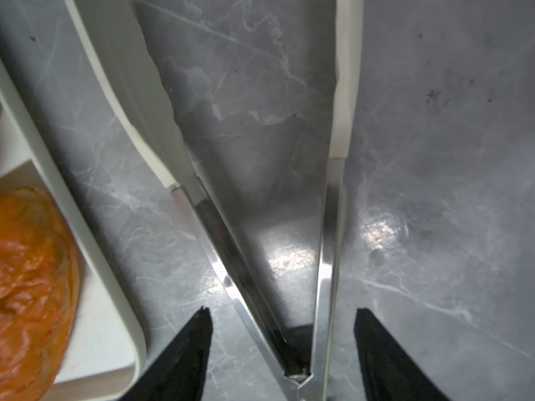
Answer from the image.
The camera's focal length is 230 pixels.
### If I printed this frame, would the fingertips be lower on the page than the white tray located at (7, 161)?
yes

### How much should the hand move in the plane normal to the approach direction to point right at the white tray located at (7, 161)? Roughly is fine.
6 in to the left and 2 in up

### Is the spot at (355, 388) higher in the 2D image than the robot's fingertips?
no

